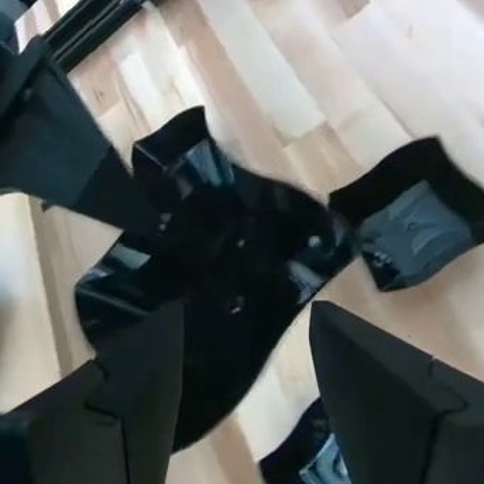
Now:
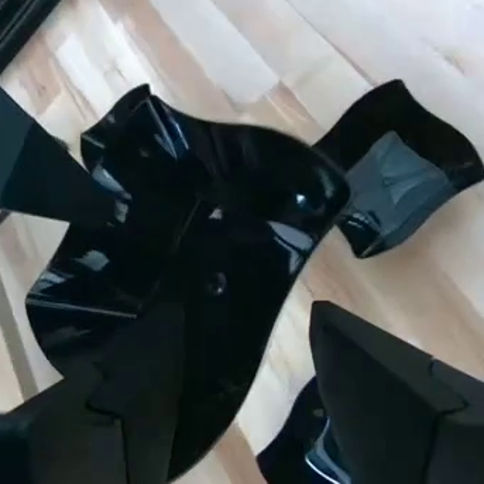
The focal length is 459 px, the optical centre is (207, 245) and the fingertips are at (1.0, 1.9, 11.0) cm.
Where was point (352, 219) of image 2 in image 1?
[373, 257]
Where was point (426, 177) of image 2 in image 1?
[449, 227]
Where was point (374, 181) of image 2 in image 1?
[400, 224]
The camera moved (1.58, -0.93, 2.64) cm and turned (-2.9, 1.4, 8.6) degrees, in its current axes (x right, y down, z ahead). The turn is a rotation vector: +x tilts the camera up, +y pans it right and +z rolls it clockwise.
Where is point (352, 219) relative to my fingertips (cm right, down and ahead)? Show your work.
Match in image 1: (373, 257)
Lens distortion: small
Corrected for the turn = (373, 257) rotated by (2.9, -1.4, -8.6) degrees = (359, 210)
Shift in y = 210 - 219 = -9 px, too small to triangulate
Estimated depth ≈ 29.0 cm
Right of the camera = (x - centre x) * depth / focal length = (352 - 207) * 29.0 / 459 = 9.2 cm
Down from the camera = (y - centre y) * depth / focal length = (219 - 245) * 29.0 / 459 = -1.6 cm
From the fingertips = (right, down, depth) - fingertips = (9.2, -1.6, 29.0) - (1.0, 1.9, 11.0) = (8.2, -3.5, 18.0) cm
Would closing now pinch that exact spot? no
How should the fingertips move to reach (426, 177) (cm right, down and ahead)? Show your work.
Match in image 1: (449, 227)
Lens distortion: small
Corrected for the turn = (449, 227) rotated by (2.9, -1.4, -8.6) degrees = (429, 169)
Shift in y = 169 - 177 = -8 px, too small to triangulate
Estimated depth ≈ 27.9 cm
Right of the camera = (x - centre x) * depth / focal length = (426 - 207) * 27.9 / 459 = 13.3 cm
Down from the camera = (y - centre y) * depth / focal length = (177 - 245) * 27.9 / 459 = -4.1 cm
From the fingertips = (right, down, depth) - fingertips = (13.3, -4.1, 27.9) - (1.0, 1.9, 11.0) = (12.3, -6.0, 16.9) cm
Would closing now pinch that exact spot? no
